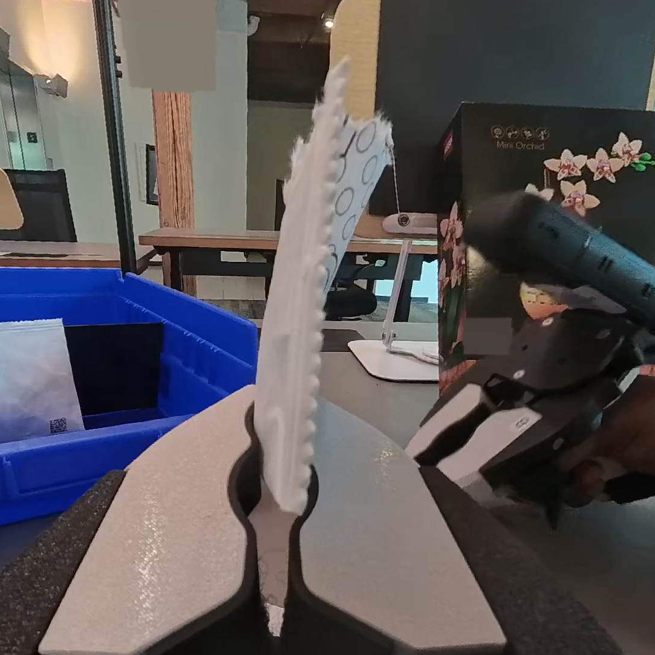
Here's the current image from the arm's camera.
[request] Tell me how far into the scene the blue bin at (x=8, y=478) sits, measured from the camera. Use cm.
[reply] approx. 20.5 centimetres
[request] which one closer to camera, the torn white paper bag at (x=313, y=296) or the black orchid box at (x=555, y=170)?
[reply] the torn white paper bag
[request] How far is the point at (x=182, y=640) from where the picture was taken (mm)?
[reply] approx. 56 millimetres
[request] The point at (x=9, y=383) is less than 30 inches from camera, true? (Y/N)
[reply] Y
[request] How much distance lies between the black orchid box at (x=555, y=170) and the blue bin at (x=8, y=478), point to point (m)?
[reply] approx. 0.492 metres
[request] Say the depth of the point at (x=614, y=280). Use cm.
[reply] approx. 25.3 centimetres
